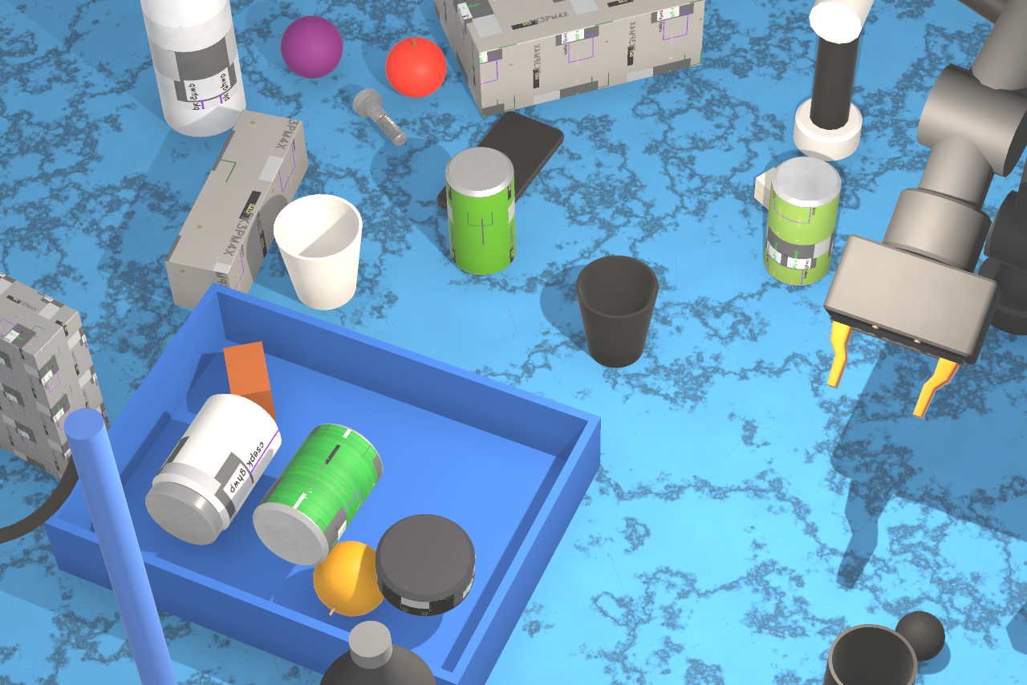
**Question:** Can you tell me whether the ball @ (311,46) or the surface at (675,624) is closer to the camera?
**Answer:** surface at (675,624)

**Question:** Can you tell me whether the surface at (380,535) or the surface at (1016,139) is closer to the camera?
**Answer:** surface at (1016,139)

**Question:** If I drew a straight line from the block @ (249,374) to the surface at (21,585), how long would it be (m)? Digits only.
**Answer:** 0.28

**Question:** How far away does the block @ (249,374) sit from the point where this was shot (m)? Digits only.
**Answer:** 2.02

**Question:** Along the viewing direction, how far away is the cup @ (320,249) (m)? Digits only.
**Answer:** 2.15

